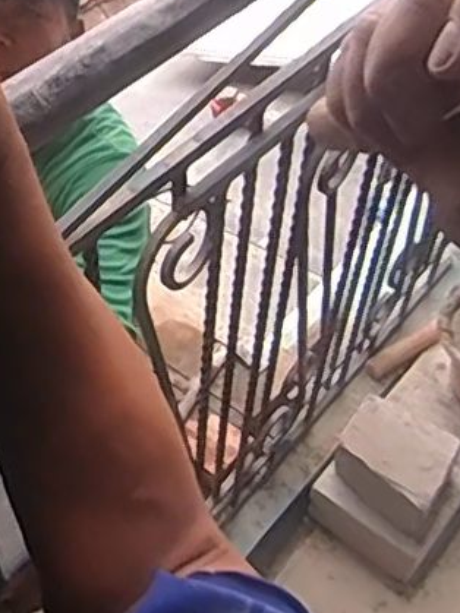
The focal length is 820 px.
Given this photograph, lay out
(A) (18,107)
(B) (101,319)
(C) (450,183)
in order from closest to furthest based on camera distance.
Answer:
(C) (450,183), (B) (101,319), (A) (18,107)

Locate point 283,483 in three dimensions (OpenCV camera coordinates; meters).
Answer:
(0.088, 0.304, 1.446)

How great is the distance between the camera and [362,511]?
4.604ft

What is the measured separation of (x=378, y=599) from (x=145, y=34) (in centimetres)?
112.4

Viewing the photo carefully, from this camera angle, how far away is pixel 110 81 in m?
0.533

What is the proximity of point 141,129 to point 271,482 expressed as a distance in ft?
4.781

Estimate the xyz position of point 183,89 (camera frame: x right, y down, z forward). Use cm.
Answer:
(-15.7, -72.0, 272.4)

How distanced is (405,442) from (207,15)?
0.936 m

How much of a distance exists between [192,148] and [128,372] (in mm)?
395

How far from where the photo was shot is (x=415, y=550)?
1.373 metres

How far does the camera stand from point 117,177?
634 millimetres

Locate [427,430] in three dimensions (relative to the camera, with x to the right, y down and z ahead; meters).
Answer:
(0.314, 0.201, 1.386)

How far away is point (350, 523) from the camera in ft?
4.639

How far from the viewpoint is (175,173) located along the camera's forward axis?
2.281 ft

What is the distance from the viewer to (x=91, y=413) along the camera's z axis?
34.0 centimetres

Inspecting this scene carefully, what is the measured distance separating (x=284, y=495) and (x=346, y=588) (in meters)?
0.178

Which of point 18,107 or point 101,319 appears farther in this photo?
point 18,107

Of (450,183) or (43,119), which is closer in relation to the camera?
(450,183)

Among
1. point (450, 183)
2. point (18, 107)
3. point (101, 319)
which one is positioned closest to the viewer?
point (450, 183)

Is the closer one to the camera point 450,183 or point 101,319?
point 450,183

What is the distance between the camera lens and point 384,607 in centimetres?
139.7

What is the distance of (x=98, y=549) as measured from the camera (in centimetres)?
33.7

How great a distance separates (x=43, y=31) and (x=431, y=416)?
0.957 metres
